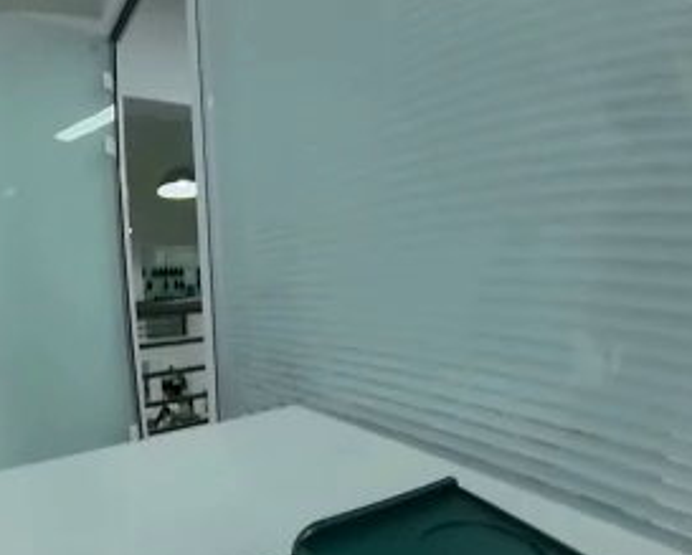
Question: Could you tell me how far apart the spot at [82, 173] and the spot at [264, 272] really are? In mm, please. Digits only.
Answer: 1337

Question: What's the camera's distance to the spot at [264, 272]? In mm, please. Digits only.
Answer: 840

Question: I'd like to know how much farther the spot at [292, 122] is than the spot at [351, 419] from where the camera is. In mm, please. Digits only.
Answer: 104

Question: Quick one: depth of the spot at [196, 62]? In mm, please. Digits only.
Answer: 1017

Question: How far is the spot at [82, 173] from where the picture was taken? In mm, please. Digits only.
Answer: 1540

